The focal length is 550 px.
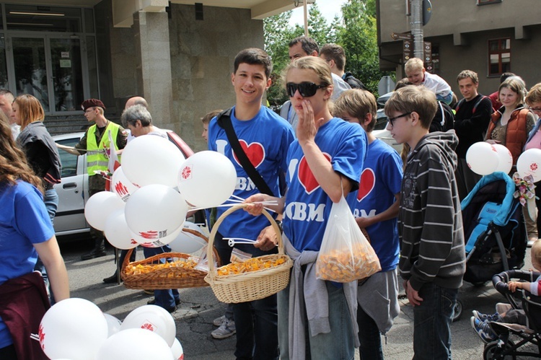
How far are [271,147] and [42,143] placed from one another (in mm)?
3293

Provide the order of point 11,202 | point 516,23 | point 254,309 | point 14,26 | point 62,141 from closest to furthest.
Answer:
point 11,202
point 254,309
point 62,141
point 14,26
point 516,23

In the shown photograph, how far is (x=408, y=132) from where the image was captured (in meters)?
3.06

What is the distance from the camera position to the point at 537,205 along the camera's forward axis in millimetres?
5805

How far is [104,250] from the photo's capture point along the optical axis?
301 inches

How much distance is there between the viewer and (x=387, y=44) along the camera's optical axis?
29.4m

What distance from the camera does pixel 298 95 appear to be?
2.60 meters

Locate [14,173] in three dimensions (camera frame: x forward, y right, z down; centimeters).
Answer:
(237, -111, -3)

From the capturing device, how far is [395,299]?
3.26 metres

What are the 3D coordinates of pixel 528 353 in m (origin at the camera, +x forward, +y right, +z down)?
(3.73, 1.76, 1.18)

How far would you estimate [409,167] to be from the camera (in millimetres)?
2943

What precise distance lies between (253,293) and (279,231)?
14.4 inches

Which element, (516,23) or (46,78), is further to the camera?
(516,23)

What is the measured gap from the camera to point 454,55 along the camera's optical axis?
27844mm

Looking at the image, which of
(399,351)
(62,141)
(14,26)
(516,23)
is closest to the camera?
(399,351)

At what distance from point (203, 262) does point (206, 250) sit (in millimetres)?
109

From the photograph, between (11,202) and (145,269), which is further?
(145,269)

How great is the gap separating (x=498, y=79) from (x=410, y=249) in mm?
26435

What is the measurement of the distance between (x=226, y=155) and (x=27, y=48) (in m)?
14.3

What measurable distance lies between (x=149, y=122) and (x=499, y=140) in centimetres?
432

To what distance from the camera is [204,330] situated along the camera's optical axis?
483 cm

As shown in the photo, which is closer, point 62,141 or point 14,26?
point 62,141

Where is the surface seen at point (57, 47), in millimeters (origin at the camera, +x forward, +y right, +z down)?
(15977, -6230, -3858)
